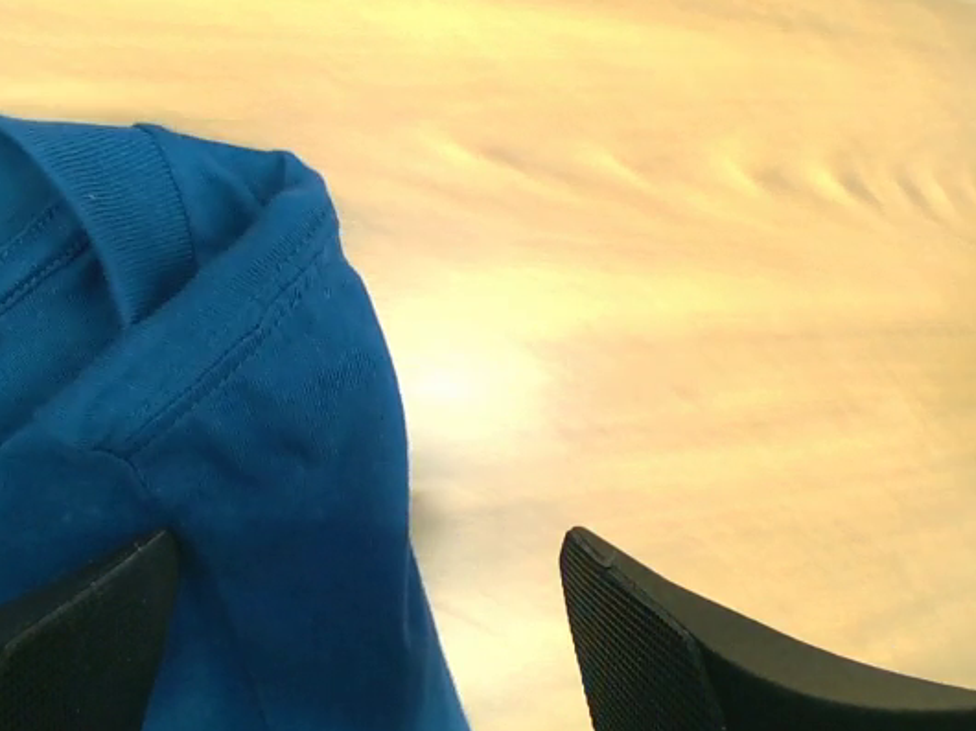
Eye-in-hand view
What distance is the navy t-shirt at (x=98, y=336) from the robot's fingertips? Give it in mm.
approximately 66 millimeters
